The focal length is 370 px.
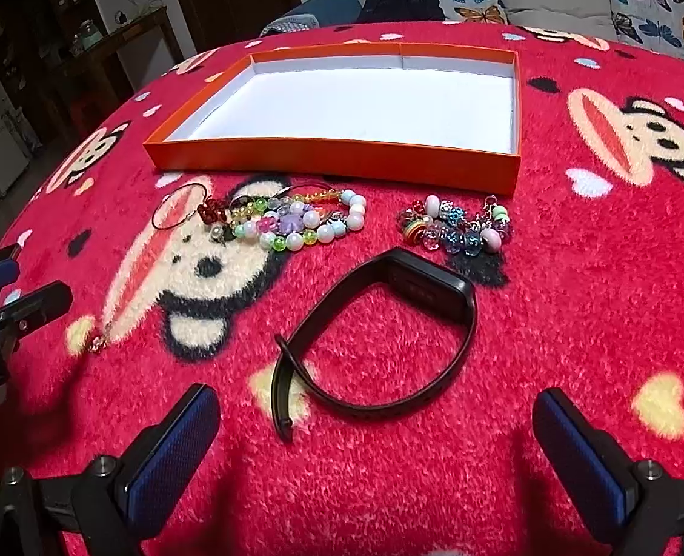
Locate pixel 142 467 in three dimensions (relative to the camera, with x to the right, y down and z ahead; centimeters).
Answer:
(-4.7, 4.3, 7.0)

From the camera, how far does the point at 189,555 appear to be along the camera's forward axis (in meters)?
0.11

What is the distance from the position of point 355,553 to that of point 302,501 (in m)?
0.03

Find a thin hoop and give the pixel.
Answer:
(179,208)

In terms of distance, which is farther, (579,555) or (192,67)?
(192,67)

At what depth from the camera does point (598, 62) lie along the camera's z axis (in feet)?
1.00

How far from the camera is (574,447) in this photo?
7.5 centimetres

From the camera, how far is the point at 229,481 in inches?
5.21

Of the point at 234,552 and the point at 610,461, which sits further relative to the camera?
the point at 234,552

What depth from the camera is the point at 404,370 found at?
5.84 inches

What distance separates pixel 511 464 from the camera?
0.374 feet

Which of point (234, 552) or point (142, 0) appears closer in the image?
point (234, 552)

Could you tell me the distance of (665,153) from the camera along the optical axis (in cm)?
19.7

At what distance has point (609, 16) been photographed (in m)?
1.05

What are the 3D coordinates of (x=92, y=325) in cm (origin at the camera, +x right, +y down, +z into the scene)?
(-16.6, 3.1, 20.5)

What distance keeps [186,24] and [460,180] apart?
2.70 m

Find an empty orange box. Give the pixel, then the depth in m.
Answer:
[336, 158], 0.225 m

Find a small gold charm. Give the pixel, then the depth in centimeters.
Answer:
(98, 342), 19.4 centimeters

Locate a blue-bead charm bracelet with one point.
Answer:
(457, 228)

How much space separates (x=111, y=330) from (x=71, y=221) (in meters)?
0.19

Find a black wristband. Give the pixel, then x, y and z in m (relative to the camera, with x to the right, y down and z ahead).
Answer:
(385, 338), at (0.018, 0.026, 0.159)

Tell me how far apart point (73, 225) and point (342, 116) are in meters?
0.28
